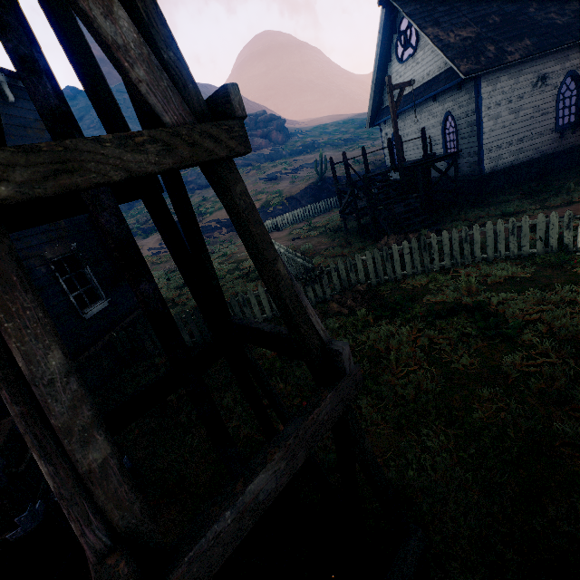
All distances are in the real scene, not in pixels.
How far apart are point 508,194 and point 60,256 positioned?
53.5 ft

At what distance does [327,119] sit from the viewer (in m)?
76.7

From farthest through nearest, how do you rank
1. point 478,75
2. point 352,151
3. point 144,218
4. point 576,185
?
point 352,151 > point 144,218 > point 478,75 > point 576,185

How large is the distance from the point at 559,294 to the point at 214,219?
2584cm

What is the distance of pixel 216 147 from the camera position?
3.91ft

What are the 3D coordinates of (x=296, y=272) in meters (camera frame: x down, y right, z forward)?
(-0.64, 0.25, 10.57)

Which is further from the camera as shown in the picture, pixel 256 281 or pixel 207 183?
pixel 207 183

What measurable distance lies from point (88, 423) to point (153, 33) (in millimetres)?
1434

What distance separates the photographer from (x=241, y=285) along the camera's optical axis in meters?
11.3

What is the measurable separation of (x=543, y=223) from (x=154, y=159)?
27.8 ft

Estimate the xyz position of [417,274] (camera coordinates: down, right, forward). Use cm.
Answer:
(-43, 346, 788)

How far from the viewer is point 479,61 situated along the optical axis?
11.5 metres

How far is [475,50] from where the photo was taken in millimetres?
11766

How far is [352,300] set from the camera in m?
7.30

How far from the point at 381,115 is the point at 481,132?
9.36 metres

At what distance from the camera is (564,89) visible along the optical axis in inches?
845

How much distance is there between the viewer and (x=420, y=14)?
13297mm

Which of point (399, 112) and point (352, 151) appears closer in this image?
point (399, 112)

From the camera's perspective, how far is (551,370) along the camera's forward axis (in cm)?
384

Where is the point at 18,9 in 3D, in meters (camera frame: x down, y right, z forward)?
(-1.09, -1.06, 1.13)

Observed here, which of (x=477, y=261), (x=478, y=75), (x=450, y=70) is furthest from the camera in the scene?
(x=450, y=70)

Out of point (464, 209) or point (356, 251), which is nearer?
point (356, 251)

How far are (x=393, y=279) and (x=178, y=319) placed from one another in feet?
19.3
